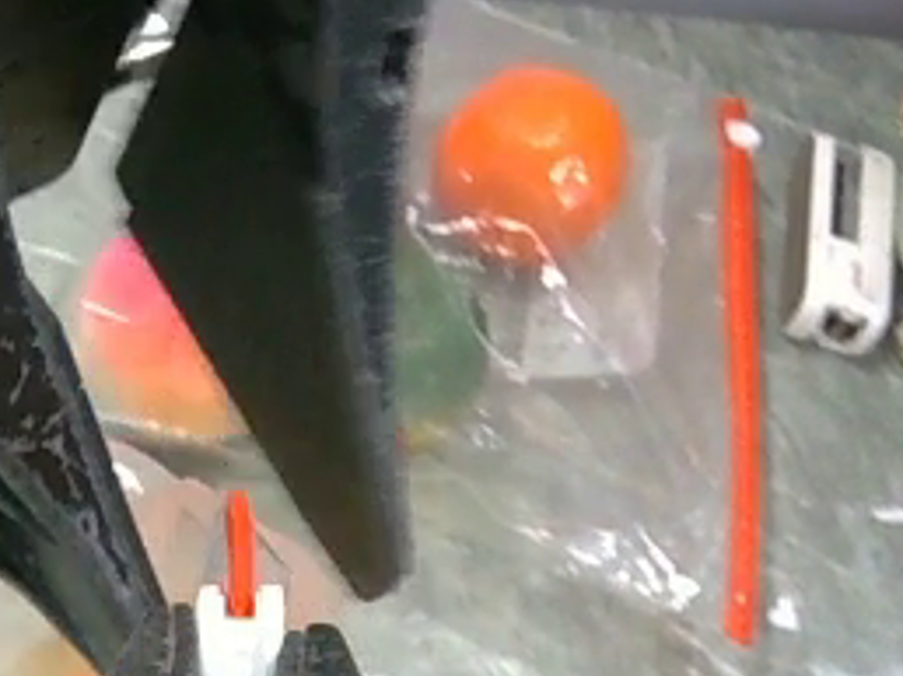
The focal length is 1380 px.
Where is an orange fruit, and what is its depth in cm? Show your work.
Pixel: (537, 162)
Edge pixels: (447, 120), (625, 183)
Apparent size = √((625 - 447)² + (183 - 120)²) = 189 px
True size ≈ 7.4 cm
Depth = focal length × true size / apparent size = 1380 × 7.4 / 189 = 54.0 cm
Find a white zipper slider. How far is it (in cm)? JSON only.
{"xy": [243, 646], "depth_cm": 13.5}
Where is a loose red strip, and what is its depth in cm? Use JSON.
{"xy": [740, 352], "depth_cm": 52.5}
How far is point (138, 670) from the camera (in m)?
0.124
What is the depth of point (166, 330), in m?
0.451
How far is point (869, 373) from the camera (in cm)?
57.5
